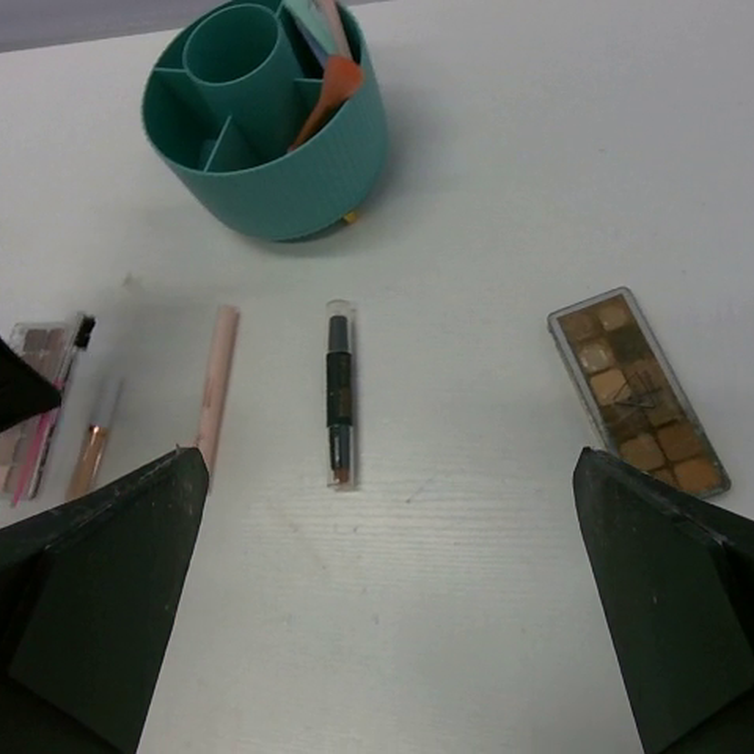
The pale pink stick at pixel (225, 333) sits 42.6 cm from the camera.
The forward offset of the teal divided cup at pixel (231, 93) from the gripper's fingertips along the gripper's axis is 27.2 cm.
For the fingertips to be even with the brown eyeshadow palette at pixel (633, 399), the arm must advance 13.7 cm.
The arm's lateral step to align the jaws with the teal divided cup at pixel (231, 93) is 9.1 cm to the left.
